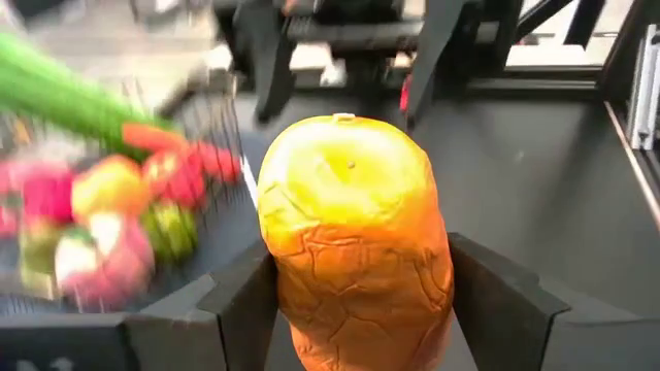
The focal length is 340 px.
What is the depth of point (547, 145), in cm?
43.4
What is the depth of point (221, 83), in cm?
66.2
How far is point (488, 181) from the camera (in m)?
0.405
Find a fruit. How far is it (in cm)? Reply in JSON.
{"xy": [354, 233], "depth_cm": 7.7}
